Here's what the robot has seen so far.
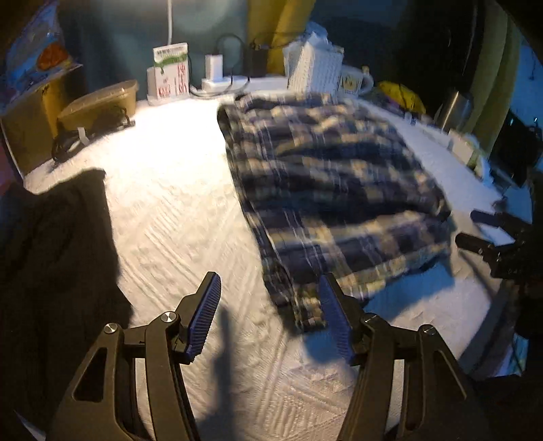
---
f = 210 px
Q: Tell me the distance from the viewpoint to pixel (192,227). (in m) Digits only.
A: 0.160
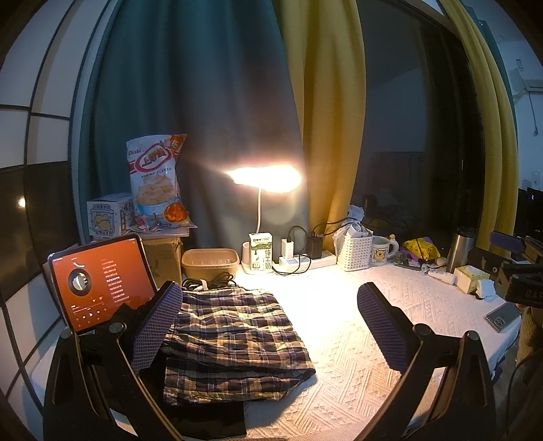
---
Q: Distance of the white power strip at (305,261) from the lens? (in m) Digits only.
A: 0.644
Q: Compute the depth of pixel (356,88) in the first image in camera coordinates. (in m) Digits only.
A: 0.400
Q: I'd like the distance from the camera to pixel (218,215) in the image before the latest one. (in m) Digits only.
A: 0.171
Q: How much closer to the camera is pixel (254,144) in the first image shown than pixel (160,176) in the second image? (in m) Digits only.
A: 0.345
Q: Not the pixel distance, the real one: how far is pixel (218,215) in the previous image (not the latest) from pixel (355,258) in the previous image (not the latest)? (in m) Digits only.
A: 0.113
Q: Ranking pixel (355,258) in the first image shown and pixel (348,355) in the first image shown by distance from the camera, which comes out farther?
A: pixel (355,258) in the first image shown
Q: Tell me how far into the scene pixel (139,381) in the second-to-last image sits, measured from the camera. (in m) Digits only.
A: 0.083
